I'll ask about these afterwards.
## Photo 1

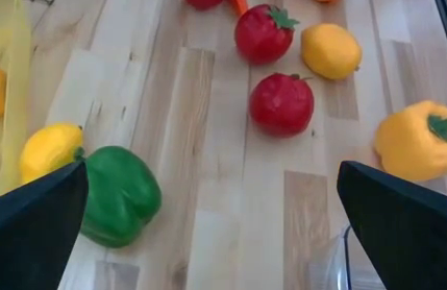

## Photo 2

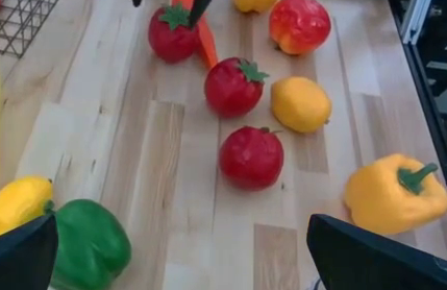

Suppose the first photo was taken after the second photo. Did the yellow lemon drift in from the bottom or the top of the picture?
the bottom

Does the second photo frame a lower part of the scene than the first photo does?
no

